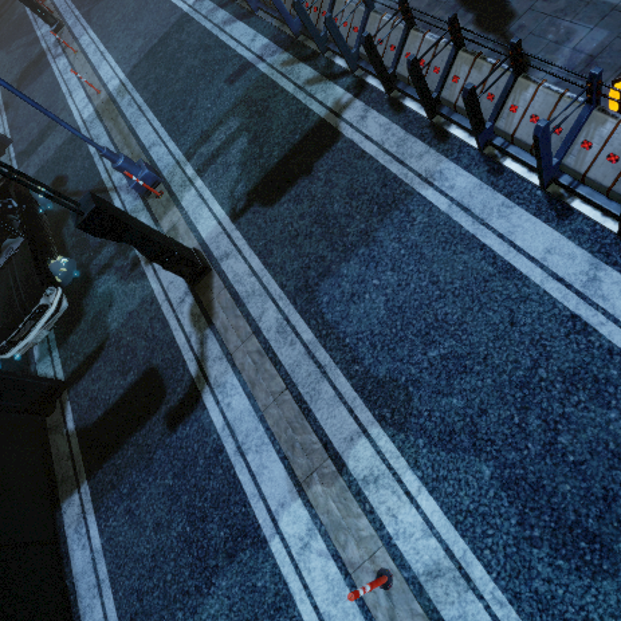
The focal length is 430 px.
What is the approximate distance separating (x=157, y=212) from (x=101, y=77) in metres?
8.14

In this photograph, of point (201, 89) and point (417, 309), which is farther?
point (201, 89)

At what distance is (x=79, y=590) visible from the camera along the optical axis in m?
7.77

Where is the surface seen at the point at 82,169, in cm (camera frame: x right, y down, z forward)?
(-668, -421, 1294)

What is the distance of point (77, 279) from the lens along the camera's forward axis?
36.2ft

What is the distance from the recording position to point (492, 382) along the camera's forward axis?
531 cm

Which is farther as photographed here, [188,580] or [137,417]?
[137,417]

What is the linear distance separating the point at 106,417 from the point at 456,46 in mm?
9068

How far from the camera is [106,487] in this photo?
8.21 m

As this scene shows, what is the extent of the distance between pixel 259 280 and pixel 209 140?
14.6 ft

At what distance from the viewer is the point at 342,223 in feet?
24.0

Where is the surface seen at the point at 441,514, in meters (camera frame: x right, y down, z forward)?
(1.58, 2.39, 5.20)

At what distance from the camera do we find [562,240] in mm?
5338

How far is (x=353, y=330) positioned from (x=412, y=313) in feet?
3.14

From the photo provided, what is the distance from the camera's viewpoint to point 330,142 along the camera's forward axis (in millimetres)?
8086

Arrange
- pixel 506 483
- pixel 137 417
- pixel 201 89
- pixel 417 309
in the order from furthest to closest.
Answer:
pixel 201 89 → pixel 137 417 → pixel 417 309 → pixel 506 483

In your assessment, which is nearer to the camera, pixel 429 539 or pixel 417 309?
pixel 429 539

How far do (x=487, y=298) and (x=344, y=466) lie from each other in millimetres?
3004

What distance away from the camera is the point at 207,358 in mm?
7950

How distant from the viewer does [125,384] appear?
29.0 ft

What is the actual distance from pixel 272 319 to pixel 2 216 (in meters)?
7.45

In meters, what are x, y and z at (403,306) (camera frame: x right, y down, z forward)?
(1.38, -0.08, 6.26)

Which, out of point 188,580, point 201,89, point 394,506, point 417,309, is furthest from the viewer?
point 201,89
